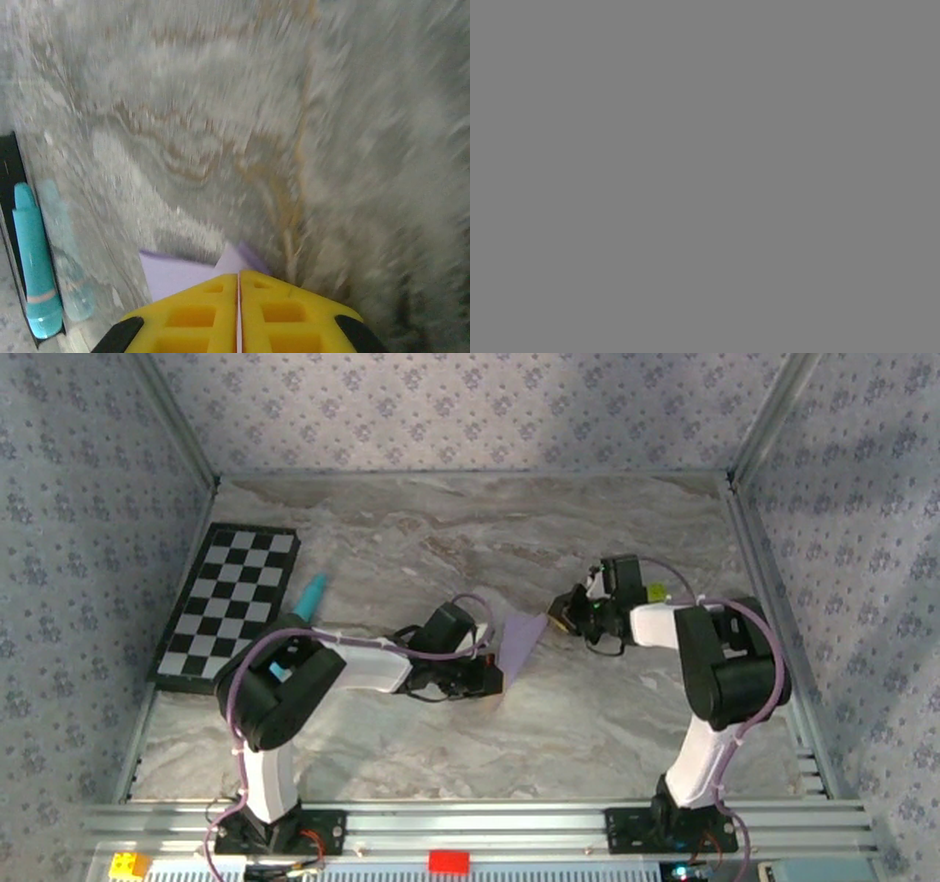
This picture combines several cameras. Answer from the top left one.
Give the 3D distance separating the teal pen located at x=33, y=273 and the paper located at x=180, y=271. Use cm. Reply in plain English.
Straight-line distance, the teal pen located at x=33, y=273 to the paper located at x=180, y=271: 40.4 cm.
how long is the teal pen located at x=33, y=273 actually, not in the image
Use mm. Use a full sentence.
The true length of the teal pen located at x=33, y=273, not its pixel size, is 239 mm.
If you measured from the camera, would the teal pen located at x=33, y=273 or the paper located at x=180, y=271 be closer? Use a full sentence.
When the teal pen located at x=33, y=273 and the paper located at x=180, y=271 are compared by distance to the camera, the closer is the paper.
